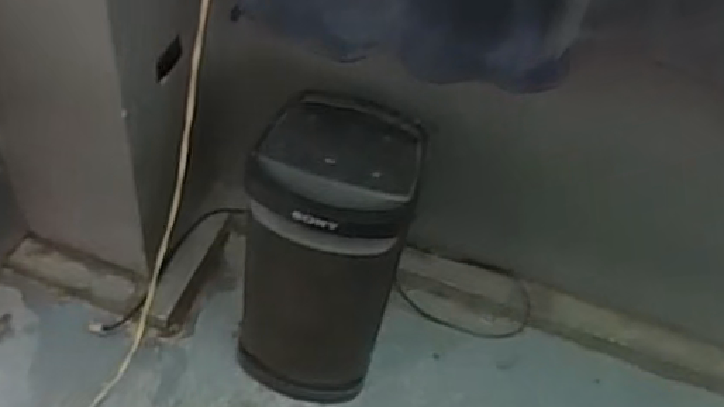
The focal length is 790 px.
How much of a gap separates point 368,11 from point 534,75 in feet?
0.849

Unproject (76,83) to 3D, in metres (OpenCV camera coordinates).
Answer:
(-0.500, -0.208, 1.369)

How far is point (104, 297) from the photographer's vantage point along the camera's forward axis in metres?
1.723

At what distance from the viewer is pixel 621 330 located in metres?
1.819

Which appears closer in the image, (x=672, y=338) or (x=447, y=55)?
(x=447, y=55)

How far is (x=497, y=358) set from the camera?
180.3 centimetres

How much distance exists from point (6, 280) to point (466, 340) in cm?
105.8

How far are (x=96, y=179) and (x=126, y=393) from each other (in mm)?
459

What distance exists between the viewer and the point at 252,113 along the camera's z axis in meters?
1.580

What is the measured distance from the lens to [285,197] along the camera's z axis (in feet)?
4.041

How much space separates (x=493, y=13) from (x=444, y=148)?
1.948ft

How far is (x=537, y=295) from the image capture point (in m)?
1.830

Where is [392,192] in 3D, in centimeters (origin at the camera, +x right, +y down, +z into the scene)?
(4.7, -1.7, 127.1)

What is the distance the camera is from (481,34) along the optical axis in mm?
1126

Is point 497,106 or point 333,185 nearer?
point 333,185

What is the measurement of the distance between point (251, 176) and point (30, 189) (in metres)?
0.645

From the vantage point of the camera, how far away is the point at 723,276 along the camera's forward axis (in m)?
1.680

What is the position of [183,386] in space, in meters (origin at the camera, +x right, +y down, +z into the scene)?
(-0.380, 0.390, 1.648)

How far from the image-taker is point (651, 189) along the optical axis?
159.8 cm

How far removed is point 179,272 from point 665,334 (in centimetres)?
112.7

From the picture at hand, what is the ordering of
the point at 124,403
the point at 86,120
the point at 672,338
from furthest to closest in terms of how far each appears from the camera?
1. the point at 672,338
2. the point at 124,403
3. the point at 86,120

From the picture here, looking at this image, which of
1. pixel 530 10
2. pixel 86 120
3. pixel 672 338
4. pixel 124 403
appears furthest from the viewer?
pixel 672 338

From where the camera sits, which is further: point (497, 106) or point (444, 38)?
point (497, 106)
